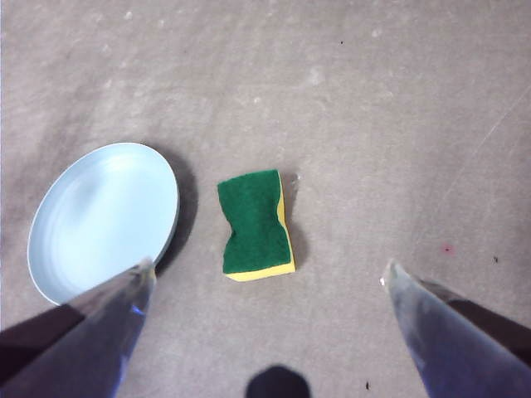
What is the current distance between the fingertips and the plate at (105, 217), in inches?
Roughly 14.9 in
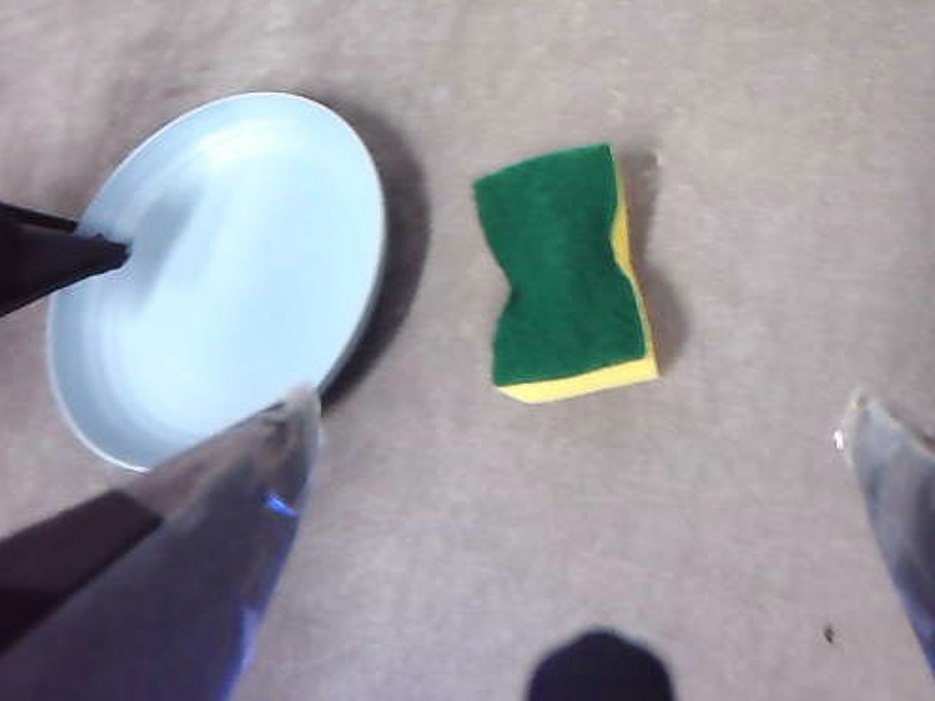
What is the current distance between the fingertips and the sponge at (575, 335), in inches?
Roughly 8.1 in
